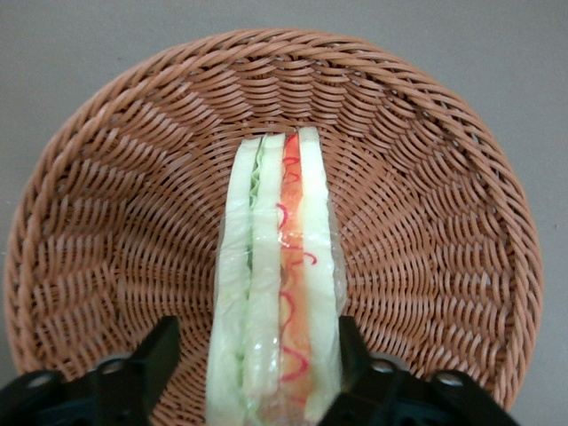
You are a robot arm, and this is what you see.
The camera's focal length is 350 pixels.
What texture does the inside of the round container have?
A woven wicker texture

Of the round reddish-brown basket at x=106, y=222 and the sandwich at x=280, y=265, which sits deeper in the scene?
the round reddish-brown basket

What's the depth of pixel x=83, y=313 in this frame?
21.3 centimetres

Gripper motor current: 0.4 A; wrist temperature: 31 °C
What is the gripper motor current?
0.4 A

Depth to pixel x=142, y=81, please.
17.1 centimetres

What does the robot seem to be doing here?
It seems to be picking up a wrapped sandwich from a basket or putting it into one.

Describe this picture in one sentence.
A black two-fingered gripper is around a sandwich in clear wrapping, above a round brown wicker basket on a plain grey surface.

